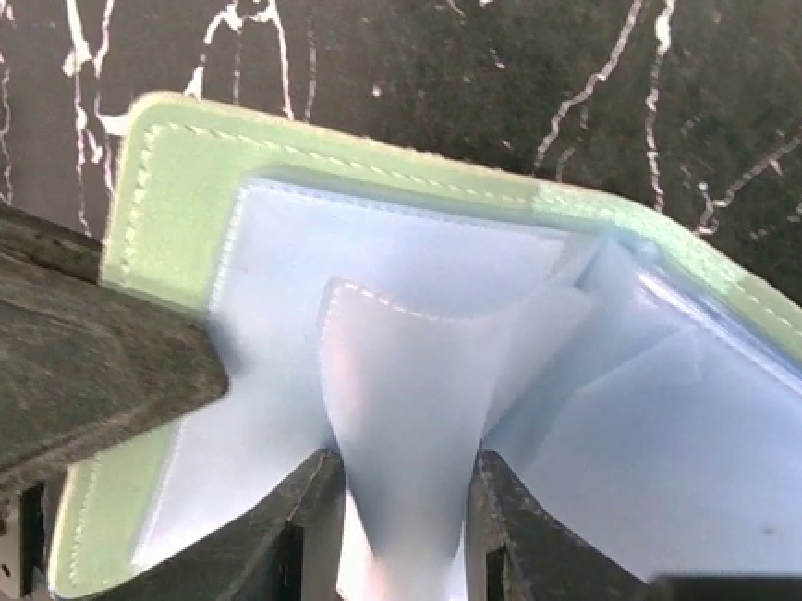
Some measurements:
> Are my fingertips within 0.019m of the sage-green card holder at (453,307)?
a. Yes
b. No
b
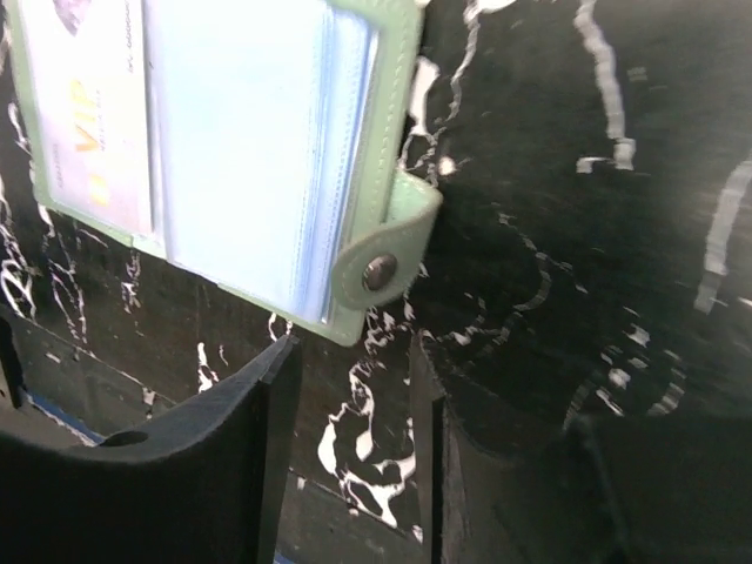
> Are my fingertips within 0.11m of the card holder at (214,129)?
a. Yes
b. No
a
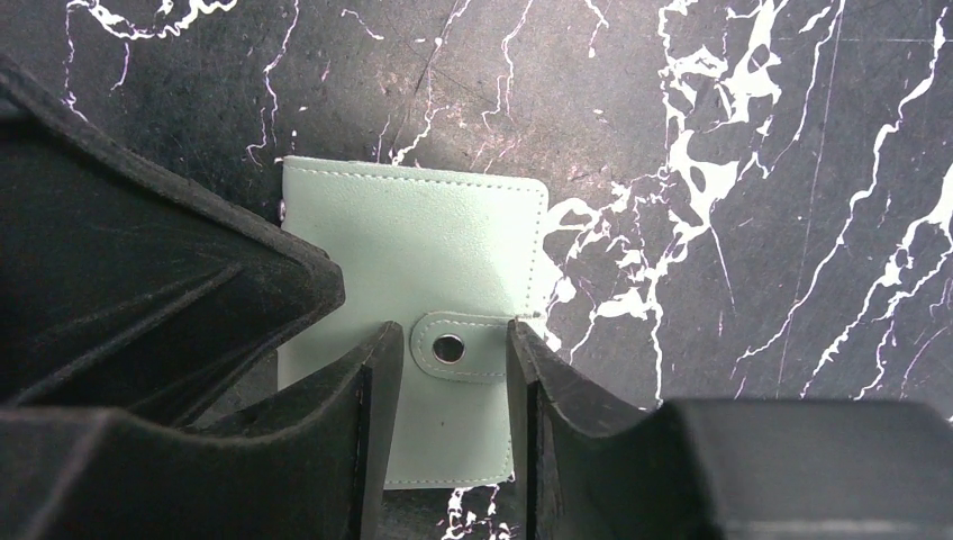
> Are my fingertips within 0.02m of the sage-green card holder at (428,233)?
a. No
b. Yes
a
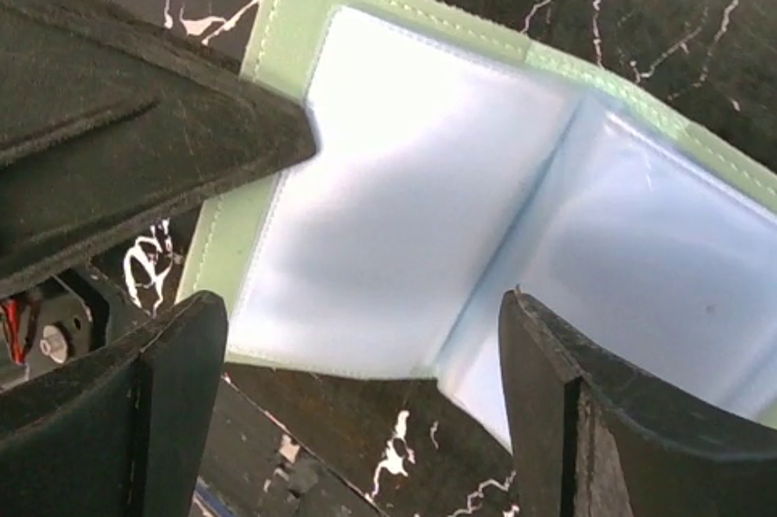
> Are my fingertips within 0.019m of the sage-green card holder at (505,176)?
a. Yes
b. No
b
